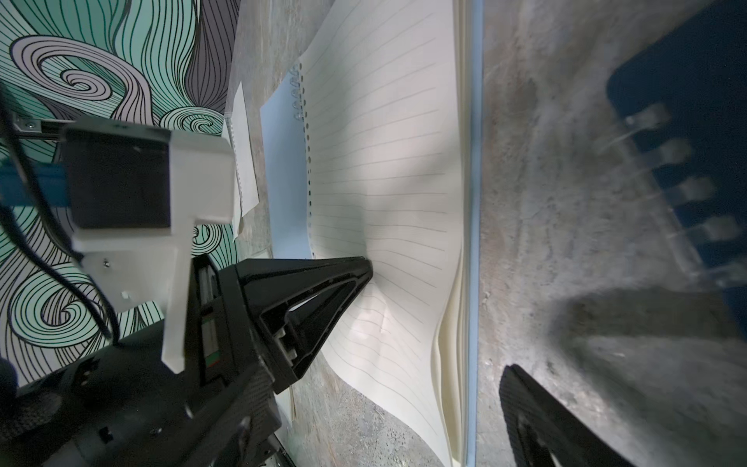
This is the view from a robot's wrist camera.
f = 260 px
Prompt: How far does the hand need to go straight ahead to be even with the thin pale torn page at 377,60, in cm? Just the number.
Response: 12.2

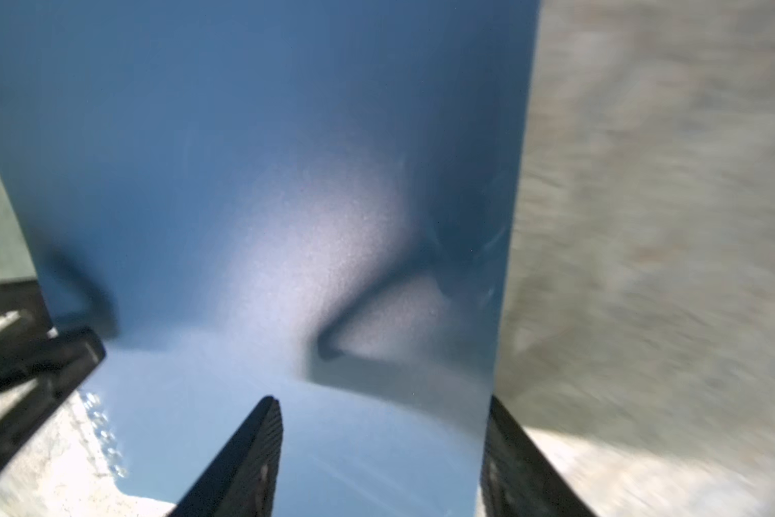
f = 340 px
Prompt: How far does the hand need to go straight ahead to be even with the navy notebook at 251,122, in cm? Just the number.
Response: 2.3

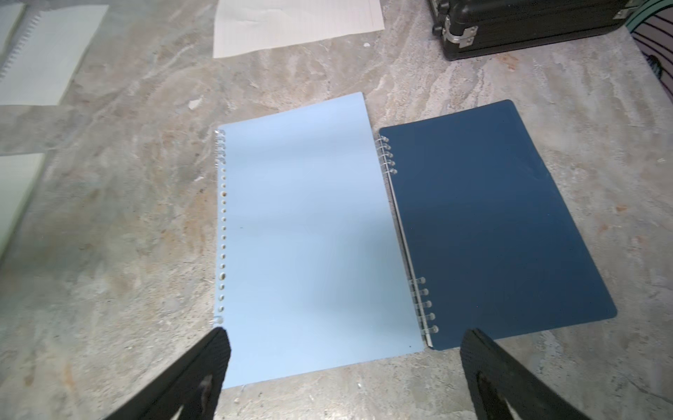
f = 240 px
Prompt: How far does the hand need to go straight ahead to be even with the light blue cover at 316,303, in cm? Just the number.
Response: 10.1

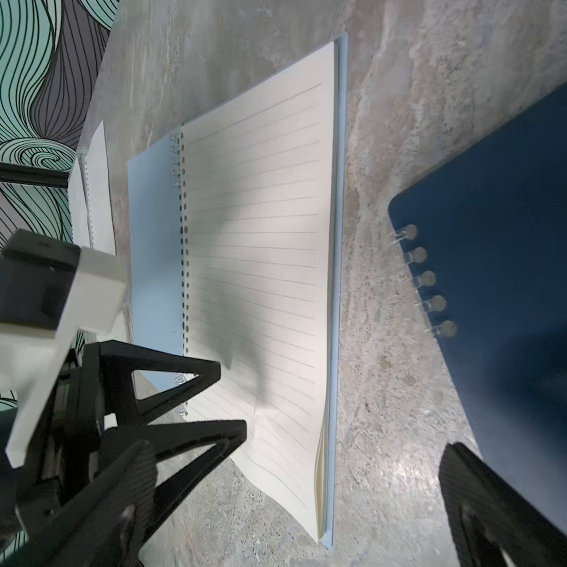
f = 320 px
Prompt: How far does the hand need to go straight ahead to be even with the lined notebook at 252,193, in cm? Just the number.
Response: 15.7

